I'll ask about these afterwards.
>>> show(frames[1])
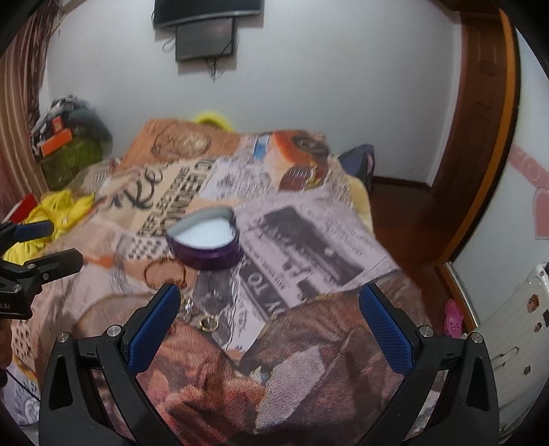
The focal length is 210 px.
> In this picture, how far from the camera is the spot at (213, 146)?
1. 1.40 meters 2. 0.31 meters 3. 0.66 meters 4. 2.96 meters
3. 0.66 meters
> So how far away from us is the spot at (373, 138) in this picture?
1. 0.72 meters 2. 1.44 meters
2. 1.44 meters
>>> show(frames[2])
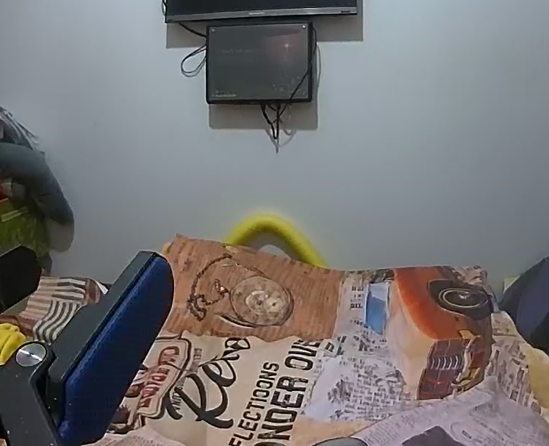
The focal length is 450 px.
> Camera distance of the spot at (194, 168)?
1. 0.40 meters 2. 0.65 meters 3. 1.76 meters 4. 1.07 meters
3. 1.76 meters
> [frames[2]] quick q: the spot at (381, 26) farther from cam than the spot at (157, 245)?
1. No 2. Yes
1. No
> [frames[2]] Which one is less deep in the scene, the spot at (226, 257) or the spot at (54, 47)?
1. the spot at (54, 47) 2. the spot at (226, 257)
2. the spot at (226, 257)
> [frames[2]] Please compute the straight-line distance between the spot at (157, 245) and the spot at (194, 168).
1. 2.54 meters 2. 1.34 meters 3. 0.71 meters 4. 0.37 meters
4. 0.37 meters
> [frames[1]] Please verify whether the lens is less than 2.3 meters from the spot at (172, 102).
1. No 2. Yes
2. Yes
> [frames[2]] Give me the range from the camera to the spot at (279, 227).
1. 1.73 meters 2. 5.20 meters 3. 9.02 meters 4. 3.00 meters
1. 1.73 meters
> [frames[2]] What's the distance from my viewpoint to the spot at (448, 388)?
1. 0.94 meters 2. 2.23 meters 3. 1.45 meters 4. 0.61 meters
4. 0.61 meters
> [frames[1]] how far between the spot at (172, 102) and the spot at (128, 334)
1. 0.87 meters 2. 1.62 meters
2. 1.62 meters
